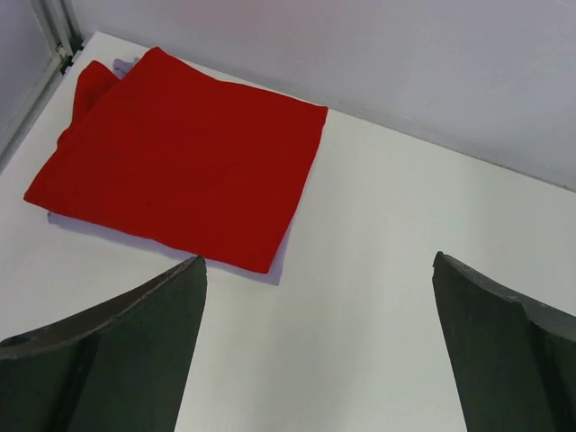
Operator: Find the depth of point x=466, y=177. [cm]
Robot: 56.1 cm.
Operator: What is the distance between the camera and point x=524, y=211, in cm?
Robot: 55.7 cm.
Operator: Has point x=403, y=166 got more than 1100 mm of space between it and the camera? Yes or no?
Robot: No.
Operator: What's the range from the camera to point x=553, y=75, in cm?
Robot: 44.7 cm.
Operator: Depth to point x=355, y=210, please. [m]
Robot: 0.497 m.
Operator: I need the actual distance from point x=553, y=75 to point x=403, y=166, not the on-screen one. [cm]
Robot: 21.5 cm.
